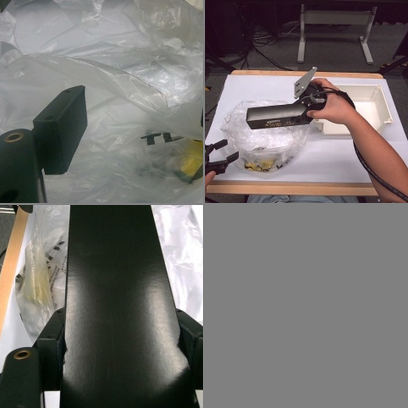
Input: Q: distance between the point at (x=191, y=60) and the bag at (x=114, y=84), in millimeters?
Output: ~209 millimeters
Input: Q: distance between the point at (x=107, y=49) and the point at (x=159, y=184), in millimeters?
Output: ~245 millimeters
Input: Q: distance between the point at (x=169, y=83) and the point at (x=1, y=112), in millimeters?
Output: ~210 millimeters
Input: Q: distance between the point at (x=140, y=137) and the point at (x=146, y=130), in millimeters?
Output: ~8 millimeters
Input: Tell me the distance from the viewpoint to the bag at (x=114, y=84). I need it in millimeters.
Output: ~115 millimeters
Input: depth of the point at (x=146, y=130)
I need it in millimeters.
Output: ~148 millimeters
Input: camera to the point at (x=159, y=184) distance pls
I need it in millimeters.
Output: ~141 millimeters
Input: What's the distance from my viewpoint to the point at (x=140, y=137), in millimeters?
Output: ~150 millimeters
